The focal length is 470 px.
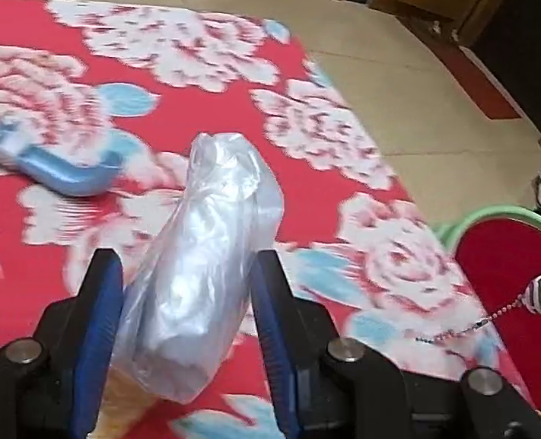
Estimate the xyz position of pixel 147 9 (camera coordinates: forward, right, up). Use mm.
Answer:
(343, -98, 170)

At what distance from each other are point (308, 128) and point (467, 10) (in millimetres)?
2654

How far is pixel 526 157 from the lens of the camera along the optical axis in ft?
6.520

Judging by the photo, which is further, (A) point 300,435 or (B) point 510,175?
(B) point 510,175

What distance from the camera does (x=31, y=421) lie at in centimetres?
6.4

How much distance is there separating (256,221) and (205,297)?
27 mm

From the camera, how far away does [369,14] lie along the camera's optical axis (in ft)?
7.003

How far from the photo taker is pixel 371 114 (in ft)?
5.022

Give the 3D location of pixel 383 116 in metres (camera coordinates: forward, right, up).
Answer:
(1.558, 0.395, 0.343)

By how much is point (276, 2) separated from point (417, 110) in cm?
71.0

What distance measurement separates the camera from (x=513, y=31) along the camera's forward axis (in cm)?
234.0

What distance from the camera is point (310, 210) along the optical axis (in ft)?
0.943

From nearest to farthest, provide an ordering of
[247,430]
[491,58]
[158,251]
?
[158,251]
[247,430]
[491,58]

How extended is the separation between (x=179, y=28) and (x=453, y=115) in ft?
5.717

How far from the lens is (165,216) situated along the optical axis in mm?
237

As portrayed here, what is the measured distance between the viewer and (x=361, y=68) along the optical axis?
5.607ft

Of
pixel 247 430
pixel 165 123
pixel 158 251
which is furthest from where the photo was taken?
pixel 165 123

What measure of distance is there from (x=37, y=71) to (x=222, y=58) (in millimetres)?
145

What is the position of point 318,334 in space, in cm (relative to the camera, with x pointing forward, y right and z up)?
(9.3, 1.0, -2.3)

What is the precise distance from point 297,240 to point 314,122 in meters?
0.116

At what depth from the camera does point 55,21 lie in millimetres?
287

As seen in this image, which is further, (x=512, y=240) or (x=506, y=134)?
(x=506, y=134)

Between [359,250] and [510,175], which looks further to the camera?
[510,175]
